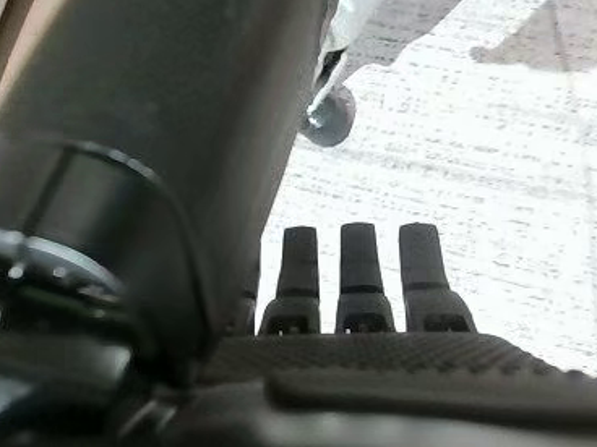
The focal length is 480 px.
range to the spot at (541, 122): 20.6 in
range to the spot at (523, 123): 20.7 in
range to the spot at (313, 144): 21.8 in
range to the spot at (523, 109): 20.7 in
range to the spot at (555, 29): 20.6 in
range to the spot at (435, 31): 21.3 in
